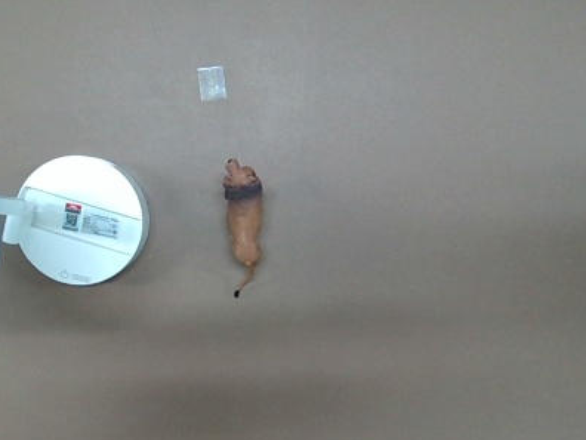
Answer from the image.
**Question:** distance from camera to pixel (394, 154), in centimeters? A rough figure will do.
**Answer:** About 56 cm

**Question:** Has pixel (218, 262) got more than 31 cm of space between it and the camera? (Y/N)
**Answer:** Y

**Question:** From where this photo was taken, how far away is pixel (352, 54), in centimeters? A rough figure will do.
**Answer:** About 55 cm

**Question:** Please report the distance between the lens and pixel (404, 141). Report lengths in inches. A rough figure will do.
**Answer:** About 22 in

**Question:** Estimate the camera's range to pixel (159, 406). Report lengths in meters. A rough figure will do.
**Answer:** About 0.55 m

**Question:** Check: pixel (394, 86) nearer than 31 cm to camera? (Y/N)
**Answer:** N

